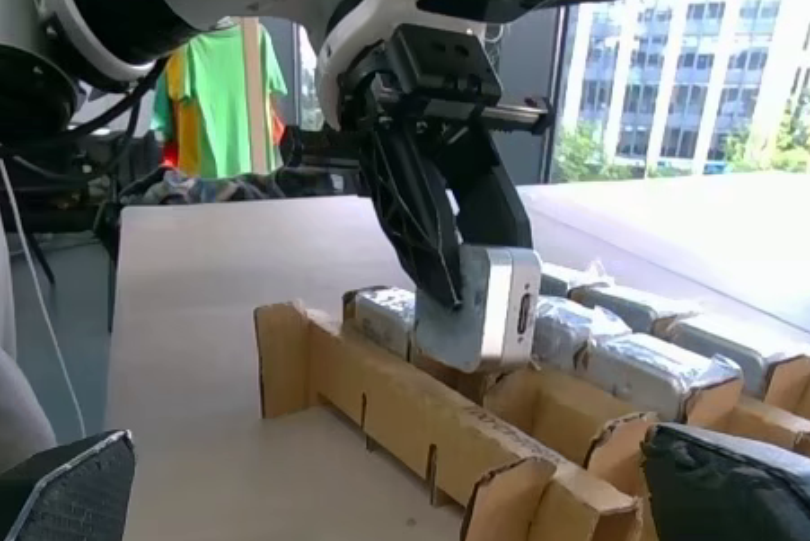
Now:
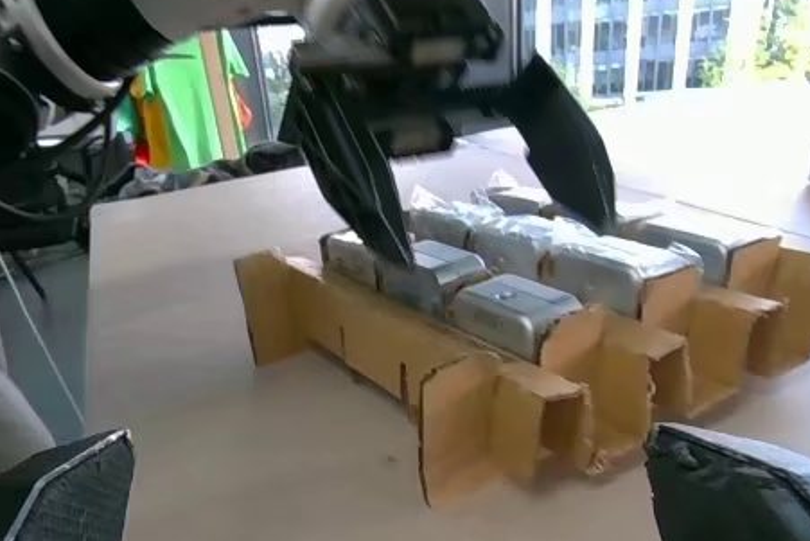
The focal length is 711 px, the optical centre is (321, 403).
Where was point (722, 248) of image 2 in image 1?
[761, 360]
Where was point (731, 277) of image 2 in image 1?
[769, 391]
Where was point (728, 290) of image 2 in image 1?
[766, 404]
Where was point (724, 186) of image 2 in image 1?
[753, 277]
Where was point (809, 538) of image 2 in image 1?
on the gripper
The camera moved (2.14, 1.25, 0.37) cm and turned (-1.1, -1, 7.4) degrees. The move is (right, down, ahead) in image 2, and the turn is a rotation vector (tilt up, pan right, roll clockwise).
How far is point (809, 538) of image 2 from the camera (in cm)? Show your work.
Match in image 1: it moves with the camera, so can't triangulate
Estimated depth ≈ 6.5 cm
